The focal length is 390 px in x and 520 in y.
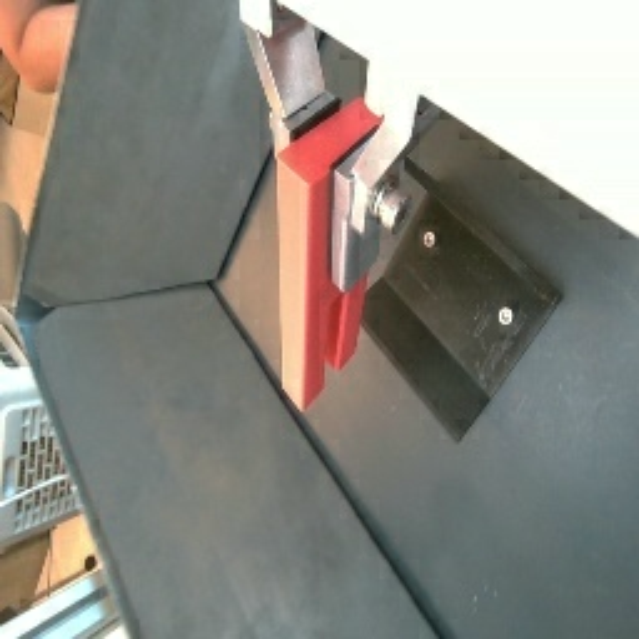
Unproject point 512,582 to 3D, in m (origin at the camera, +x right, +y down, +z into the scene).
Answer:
(0.159, 0.157, 0.306)

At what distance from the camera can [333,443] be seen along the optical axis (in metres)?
0.397

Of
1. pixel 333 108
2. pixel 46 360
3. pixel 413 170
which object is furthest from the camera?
pixel 46 360

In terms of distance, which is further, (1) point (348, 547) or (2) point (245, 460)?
(2) point (245, 460)

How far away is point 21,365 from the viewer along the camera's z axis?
877 mm

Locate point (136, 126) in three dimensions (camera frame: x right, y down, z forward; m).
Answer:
(-0.187, -0.154, 0.410)

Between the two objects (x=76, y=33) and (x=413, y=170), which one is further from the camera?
(x=76, y=33)

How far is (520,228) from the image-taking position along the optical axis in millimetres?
297

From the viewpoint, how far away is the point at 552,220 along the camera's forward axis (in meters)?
0.285

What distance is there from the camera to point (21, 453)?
88.7 cm

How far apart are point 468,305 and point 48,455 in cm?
101.3

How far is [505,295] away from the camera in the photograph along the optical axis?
11.69 inches

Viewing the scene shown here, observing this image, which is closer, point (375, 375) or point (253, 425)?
point (375, 375)

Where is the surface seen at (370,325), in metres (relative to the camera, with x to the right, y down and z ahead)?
(0.049, 0.004, 0.330)

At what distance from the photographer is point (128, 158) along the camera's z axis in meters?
0.422

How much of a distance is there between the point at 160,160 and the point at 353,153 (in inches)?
14.49

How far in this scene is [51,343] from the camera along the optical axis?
46.0 centimetres

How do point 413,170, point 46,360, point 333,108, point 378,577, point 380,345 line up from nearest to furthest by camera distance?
point 333,108 < point 413,170 < point 380,345 < point 378,577 < point 46,360

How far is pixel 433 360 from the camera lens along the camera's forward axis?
31.8cm

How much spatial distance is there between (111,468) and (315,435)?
0.212m

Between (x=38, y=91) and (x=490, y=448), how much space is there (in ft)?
2.951

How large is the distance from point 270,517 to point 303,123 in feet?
1.040

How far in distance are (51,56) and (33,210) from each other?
392mm
